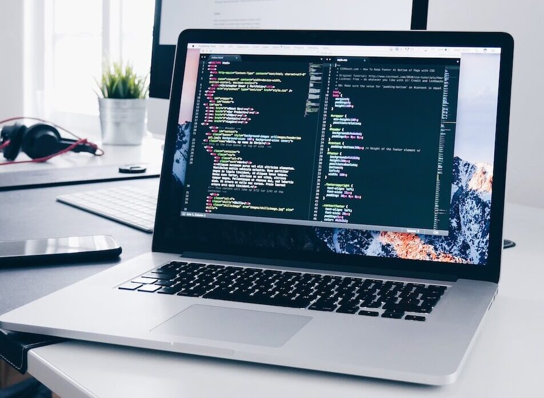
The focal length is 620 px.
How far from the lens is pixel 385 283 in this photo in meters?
0.58

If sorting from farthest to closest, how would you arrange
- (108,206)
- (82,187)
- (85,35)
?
(85,35)
(82,187)
(108,206)

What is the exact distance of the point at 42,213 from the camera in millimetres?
884

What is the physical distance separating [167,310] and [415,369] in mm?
205

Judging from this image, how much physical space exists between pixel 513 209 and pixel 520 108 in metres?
0.17

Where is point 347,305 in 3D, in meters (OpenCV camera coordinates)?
(0.06, 0.09, 0.52)

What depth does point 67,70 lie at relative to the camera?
340cm

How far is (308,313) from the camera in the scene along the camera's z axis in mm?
504

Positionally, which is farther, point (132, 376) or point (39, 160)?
point (39, 160)

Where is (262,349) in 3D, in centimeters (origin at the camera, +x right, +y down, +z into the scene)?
(-1, 10, 43)

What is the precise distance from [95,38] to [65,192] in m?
2.41

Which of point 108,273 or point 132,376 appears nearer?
point 132,376

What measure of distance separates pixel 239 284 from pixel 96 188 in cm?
59

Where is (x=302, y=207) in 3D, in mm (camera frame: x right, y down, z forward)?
(32, 9, 664)

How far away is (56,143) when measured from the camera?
1410 millimetres

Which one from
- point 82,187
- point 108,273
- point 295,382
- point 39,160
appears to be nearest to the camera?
point 295,382

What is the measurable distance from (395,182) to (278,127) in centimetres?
14

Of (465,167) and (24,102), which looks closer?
(465,167)

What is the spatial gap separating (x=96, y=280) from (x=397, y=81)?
365 millimetres

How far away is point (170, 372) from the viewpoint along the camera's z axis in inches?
16.6

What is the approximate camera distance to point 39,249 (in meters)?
0.67

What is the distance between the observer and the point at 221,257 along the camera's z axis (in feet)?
2.18

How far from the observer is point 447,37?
649 mm
